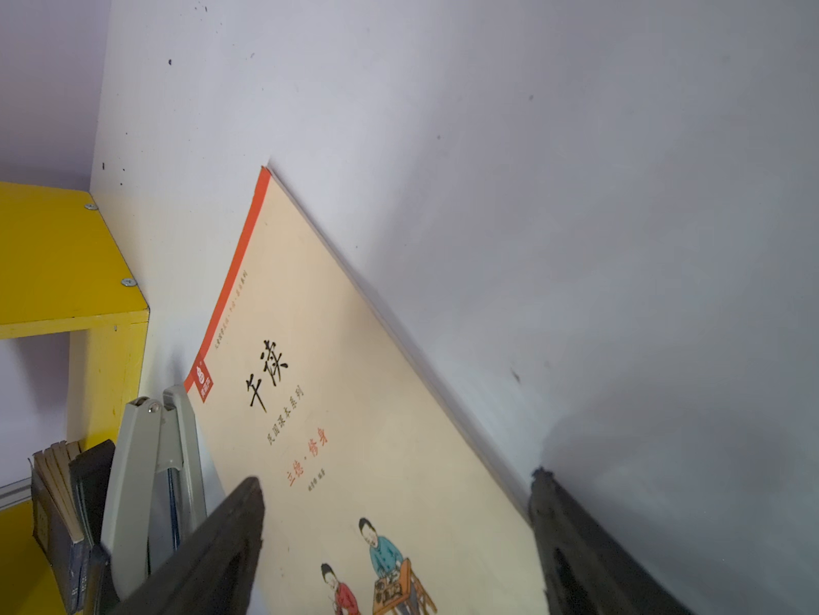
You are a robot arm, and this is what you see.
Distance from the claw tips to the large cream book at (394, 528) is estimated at 3.8 centimetres.
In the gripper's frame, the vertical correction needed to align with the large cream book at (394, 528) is 3.6 centimetres down.
